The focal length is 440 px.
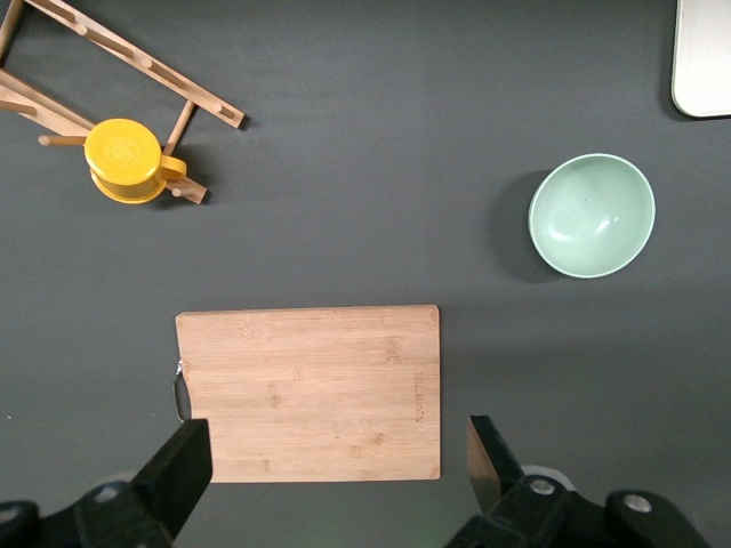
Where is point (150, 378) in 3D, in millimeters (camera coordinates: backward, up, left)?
(-587, -133, 292)

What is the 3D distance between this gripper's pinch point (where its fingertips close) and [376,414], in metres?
0.426

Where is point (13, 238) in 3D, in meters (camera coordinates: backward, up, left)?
(-0.555, 0.052, 0.450)

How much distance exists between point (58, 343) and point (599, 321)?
2.305 feet

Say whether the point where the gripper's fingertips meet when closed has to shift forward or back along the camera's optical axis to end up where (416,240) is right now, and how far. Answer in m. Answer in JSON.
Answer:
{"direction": "forward", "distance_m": 0.378}

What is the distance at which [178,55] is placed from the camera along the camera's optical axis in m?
0.508

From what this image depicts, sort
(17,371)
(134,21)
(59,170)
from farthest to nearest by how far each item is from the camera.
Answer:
(17,371) → (59,170) → (134,21)

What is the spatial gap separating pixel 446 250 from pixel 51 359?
1.767 ft

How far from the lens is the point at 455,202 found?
533 mm

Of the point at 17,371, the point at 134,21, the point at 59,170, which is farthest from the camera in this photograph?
the point at 17,371

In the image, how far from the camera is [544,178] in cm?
52.4

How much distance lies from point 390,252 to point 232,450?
13.33 inches

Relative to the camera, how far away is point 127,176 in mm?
431

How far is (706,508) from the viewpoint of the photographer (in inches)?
23.72

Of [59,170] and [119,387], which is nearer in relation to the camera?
[59,170]

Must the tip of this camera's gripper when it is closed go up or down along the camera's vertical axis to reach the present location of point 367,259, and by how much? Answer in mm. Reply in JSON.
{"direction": "up", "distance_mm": 86}

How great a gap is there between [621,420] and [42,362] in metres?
0.775

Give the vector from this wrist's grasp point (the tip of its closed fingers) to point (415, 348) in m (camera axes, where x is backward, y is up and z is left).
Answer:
(-0.389, -0.025, -0.068)

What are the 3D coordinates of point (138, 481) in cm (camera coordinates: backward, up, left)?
(-11.5, -5.3, 6.0)

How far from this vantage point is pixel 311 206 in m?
0.538

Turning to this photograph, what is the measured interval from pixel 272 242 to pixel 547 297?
34.9 cm

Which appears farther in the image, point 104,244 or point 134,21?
point 104,244

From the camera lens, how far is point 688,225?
0.530 metres

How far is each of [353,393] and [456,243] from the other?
0.230 meters

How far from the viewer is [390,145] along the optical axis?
52.2 centimetres

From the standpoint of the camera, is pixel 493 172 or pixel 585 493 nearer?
pixel 493 172

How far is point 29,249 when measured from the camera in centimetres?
55.8
